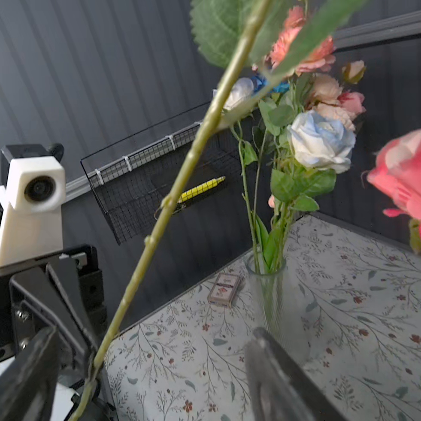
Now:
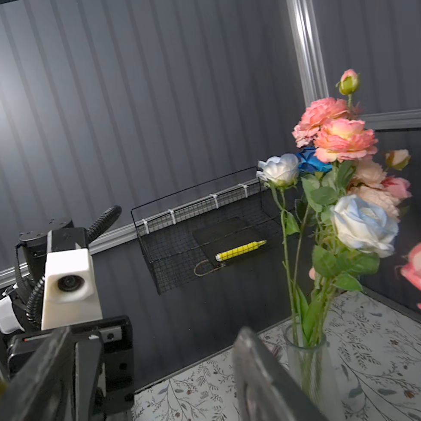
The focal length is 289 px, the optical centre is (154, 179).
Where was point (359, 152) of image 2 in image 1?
[318, 62]
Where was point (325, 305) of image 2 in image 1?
[285, 231]
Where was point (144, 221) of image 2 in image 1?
[97, 171]
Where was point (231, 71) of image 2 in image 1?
out of view
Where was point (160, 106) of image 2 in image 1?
[101, 38]
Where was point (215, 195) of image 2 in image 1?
[171, 136]
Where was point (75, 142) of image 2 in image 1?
[4, 86]
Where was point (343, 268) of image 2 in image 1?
[301, 189]
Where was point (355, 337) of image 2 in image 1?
[310, 257]
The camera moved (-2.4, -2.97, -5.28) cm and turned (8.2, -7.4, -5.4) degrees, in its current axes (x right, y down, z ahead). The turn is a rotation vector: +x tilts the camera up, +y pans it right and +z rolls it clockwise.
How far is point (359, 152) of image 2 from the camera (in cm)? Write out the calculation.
Match in image 1: (318, 62)
Lens distortion: small, but non-square pixels can throw off triangulation
Estimated depth ≈ 39.3 cm
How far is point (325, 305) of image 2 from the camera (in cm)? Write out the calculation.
Match in image 1: (285, 231)
Lens distortion: small, but non-square pixels can throw off triangulation
Estimated depth ≈ 48.1 cm
